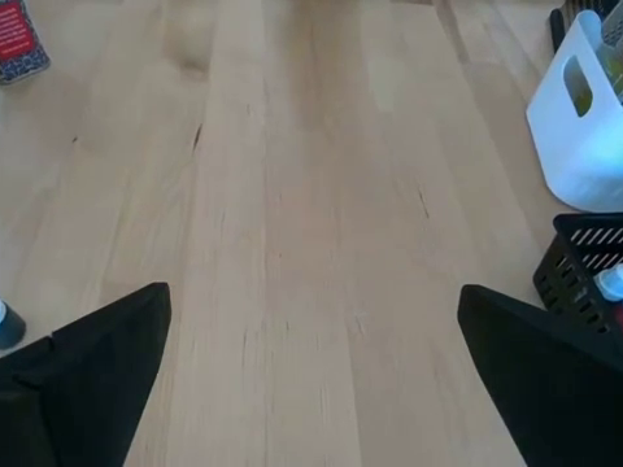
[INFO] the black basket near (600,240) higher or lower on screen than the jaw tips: higher
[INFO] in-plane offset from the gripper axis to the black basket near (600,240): right 7.2 inches, down 1.5 inches
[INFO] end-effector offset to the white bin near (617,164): right 8.1 inches, up 0.1 inches, forward 6.7 inches
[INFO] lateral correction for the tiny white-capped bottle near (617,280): right
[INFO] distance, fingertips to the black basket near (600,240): 9.1 inches
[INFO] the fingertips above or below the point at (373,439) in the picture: above
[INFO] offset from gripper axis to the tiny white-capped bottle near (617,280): right 7.0 inches, down 2.0 inches
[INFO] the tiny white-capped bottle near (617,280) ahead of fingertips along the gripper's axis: 4.4 inches
